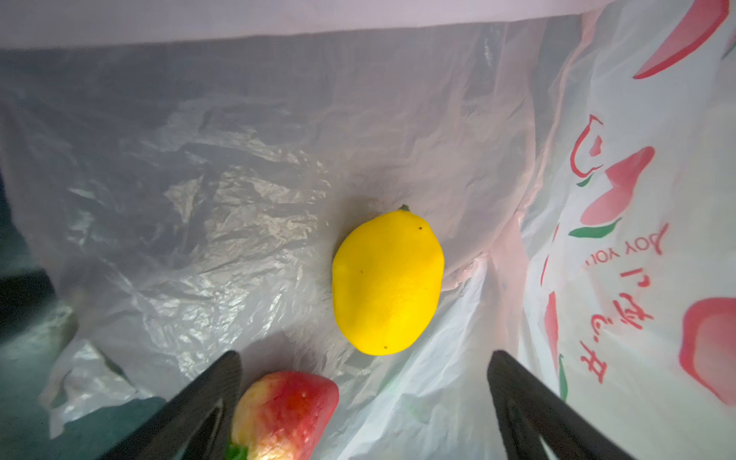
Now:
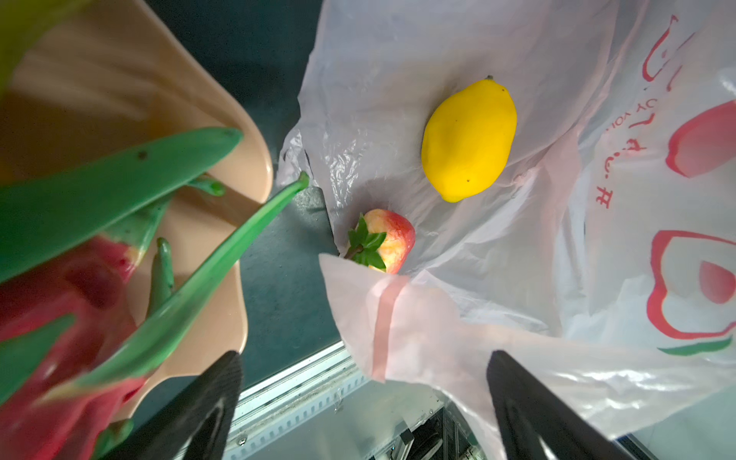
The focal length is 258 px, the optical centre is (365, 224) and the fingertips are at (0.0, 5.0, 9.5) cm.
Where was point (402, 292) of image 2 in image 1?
out of view
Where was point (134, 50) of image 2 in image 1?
out of view
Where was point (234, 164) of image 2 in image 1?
out of view
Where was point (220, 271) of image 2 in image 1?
out of view
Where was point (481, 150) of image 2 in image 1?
[397, 313]
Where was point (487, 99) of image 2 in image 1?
[400, 243]
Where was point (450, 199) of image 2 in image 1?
[370, 353]
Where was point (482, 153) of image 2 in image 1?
[399, 316]
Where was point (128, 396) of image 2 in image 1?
out of view
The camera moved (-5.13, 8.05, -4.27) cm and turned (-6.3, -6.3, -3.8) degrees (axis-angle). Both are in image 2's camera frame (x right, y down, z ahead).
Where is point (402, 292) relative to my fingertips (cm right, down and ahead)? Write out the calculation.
In image 1: out of view, so can't triangulate
Estimated depth ≈ 14.0 cm
Right of the camera ≈ 2.0 cm
Down from the camera ≈ 3.4 cm
Offset = (right, down, depth) - fingertips = (2.0, 3.4, 14.0) - (0.0, 5.0, 9.5) = (2.0, -1.6, 4.5) cm
Would closing now pinch that exact spot? no
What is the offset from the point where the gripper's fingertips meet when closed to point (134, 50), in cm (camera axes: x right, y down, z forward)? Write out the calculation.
In image 1: out of view, so can't triangulate
Estimated depth ≈ 7.8 cm
Right of the camera ≈ -7.0 cm
Down from the camera ≈ -5.0 cm
Offset = (right, down, depth) - fingertips = (-7.0, -5.0, 7.8) - (0.0, 5.0, 9.5) = (-7.0, -10.0, -1.7) cm
Would closing now pinch that exact spot? no
